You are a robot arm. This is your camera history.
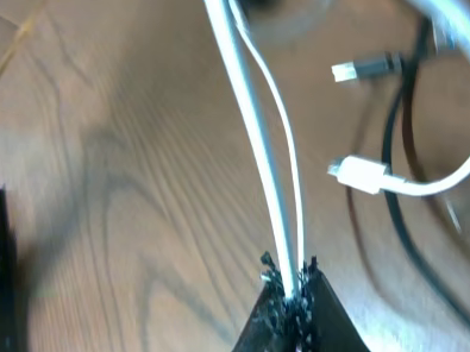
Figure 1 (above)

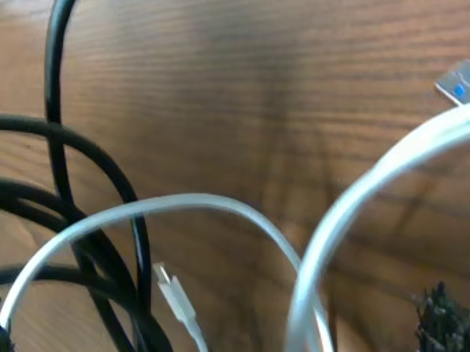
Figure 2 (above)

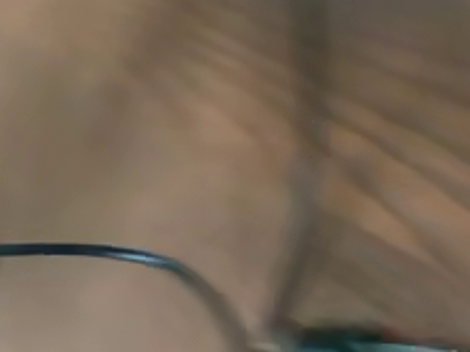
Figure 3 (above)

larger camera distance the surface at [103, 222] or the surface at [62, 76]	the surface at [62, 76]
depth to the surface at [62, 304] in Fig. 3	0.362 m
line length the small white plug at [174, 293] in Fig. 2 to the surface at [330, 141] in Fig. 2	0.088 m
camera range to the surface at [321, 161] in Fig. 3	0.297 m
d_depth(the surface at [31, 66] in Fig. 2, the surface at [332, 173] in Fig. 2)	0.216 m
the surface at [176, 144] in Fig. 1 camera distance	0.304 m
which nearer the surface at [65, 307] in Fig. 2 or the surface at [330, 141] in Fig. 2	the surface at [330, 141] in Fig. 2
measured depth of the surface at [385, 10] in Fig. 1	0.203 m
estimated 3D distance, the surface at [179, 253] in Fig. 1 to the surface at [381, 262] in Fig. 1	0.140 m
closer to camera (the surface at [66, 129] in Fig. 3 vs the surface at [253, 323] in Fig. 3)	the surface at [253, 323] in Fig. 3
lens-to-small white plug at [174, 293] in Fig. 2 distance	0.184 m
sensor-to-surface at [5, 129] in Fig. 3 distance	0.518 m
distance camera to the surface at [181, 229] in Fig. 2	0.201 m
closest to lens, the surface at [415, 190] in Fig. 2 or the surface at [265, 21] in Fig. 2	the surface at [415, 190] in Fig. 2
